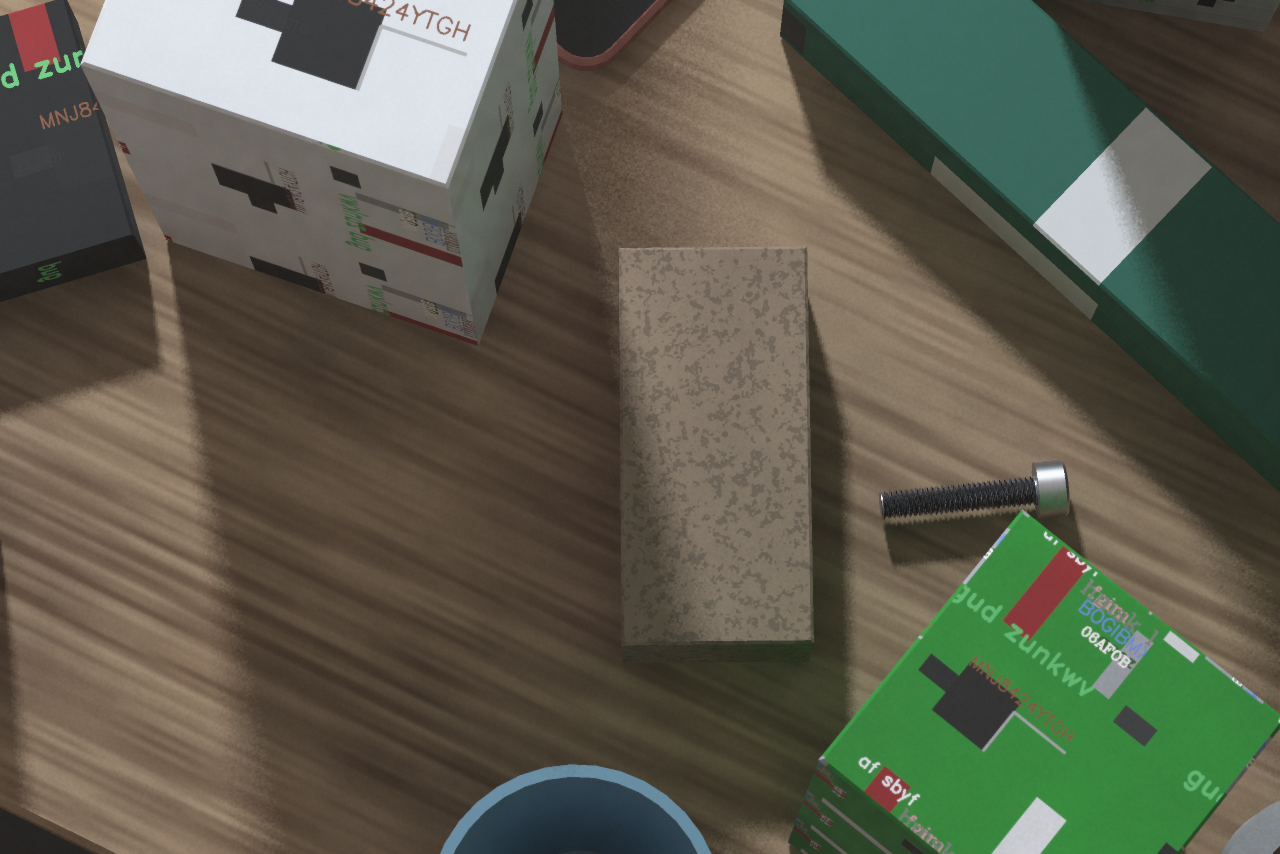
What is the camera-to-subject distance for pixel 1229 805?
41.55 inches

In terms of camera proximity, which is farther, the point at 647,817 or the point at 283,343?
the point at 283,343

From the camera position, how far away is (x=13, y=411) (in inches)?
42.38

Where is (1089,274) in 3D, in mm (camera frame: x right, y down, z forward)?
(117, -40, 1047)

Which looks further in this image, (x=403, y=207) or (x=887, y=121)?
(x=887, y=121)

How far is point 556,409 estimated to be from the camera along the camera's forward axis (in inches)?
42.37

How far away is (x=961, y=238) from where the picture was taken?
1.08 meters

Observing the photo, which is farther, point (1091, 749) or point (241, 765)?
point (241, 765)

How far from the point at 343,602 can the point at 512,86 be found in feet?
0.56

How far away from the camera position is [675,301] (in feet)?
3.43

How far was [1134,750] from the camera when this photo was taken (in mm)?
863

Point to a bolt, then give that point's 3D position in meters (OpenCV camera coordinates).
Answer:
(987,495), at (0.091, 0.018, 1.061)

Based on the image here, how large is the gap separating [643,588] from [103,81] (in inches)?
7.95

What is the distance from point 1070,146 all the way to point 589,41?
0.13 meters

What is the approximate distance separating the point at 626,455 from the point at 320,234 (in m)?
0.10

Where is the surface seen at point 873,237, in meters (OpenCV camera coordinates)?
(0.063, -0.051, 1.085)

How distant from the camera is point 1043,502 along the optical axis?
1.06 metres

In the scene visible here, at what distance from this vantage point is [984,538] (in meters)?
1.07
